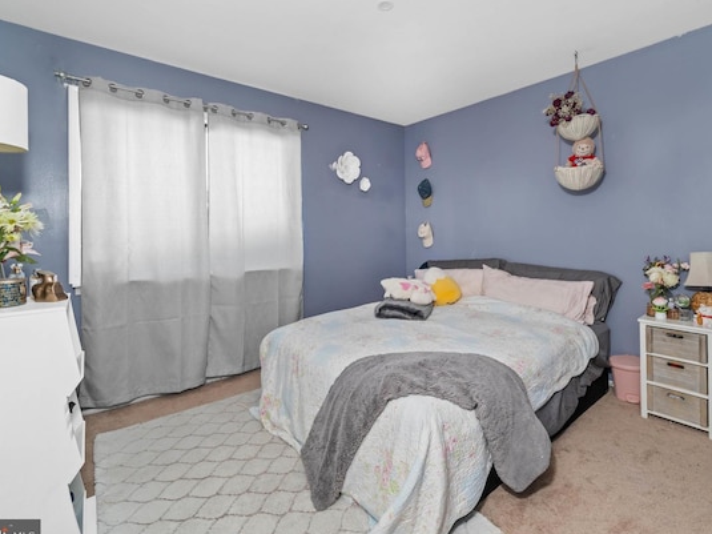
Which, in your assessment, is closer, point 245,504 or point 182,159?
point 245,504

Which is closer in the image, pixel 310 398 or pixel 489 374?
pixel 489 374

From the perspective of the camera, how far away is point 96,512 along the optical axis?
1.78 m

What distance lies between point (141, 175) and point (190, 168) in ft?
1.12

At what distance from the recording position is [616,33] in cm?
246

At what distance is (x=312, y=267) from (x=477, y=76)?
228 centimetres

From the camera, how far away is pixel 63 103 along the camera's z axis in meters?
2.61

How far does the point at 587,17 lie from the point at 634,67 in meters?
0.74

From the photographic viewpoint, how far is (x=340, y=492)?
1759 millimetres

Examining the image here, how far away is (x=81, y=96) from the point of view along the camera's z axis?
262cm

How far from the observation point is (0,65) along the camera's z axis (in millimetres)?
2425

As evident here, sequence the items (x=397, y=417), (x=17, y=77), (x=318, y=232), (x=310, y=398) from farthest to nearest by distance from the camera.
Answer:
(x=318, y=232)
(x=17, y=77)
(x=310, y=398)
(x=397, y=417)

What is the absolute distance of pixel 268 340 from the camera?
252 cm

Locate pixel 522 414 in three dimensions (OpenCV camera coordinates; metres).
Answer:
(0.73, 0.65, 1.67)

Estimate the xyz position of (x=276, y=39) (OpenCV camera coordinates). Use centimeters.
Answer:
(-53, -153, 258)

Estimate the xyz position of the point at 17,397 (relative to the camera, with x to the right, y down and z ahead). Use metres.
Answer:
(-1.12, 0.43, 1.34)

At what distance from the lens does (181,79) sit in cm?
305

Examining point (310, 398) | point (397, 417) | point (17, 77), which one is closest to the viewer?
point (397, 417)

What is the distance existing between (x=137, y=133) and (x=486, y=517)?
3159mm

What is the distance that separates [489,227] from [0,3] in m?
3.81

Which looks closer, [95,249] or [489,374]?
[489,374]

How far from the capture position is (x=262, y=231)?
345cm

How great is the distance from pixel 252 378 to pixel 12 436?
2.03m
